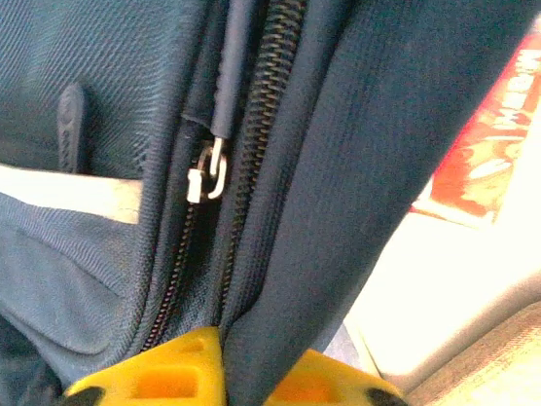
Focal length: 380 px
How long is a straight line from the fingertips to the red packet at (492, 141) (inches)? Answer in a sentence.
The distance from the fingertips to the red packet at (492, 141) is 5.6 in.

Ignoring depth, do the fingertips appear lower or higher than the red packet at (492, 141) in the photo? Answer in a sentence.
The fingertips are lower in the photo.

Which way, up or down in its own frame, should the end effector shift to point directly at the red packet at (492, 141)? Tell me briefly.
Shift up.

